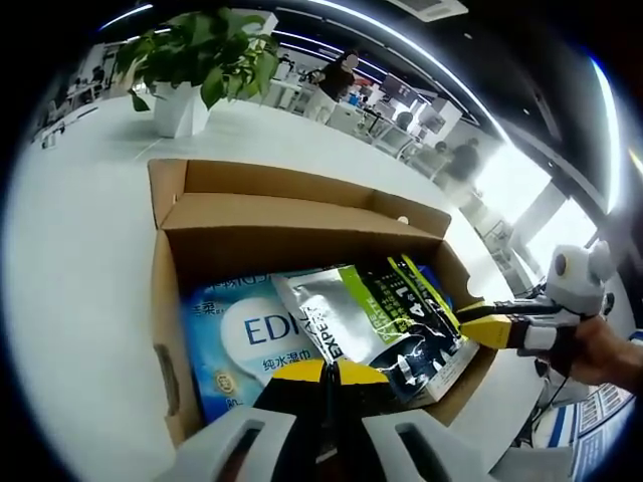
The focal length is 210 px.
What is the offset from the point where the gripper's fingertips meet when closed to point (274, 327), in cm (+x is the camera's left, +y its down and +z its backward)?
(3.6, -0.5, -1.1)

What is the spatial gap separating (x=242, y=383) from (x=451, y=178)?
3.545 m

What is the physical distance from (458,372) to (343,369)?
0.423ft

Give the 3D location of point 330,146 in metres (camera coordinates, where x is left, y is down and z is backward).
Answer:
(0.004, -0.360, -0.593)

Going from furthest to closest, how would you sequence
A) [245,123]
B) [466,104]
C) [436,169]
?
[466,104] → [436,169] → [245,123]

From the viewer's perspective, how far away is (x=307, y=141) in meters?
0.544

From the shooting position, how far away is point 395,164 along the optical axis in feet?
2.779

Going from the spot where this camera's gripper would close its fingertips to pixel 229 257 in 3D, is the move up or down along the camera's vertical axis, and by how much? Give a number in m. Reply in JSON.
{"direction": "up", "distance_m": 0.053}

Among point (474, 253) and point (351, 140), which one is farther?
point (351, 140)

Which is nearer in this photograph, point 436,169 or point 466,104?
point 436,169

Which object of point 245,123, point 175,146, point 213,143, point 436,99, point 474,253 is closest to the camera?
point 175,146

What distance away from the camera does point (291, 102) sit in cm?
225.1

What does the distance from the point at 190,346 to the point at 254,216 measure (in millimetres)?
97

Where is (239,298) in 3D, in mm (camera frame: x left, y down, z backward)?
(65, 27, -138)

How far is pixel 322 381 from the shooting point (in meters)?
0.088

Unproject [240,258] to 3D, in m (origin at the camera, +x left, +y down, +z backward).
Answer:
(0.060, -0.002, -0.132)

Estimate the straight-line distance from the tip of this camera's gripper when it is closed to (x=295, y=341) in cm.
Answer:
2.4

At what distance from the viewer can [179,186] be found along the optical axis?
15.6 cm

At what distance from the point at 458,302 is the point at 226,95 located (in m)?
0.495

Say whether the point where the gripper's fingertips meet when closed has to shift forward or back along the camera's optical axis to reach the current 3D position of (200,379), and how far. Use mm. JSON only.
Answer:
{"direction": "back", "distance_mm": 32}

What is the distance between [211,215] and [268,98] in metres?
3.027

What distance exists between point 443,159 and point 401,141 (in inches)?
29.11

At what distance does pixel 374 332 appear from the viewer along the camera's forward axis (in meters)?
0.139

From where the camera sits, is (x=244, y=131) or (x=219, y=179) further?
(x=244, y=131)

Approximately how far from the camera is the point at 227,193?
0.748 ft

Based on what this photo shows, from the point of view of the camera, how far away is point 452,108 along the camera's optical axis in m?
3.616

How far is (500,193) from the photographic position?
335.3 cm
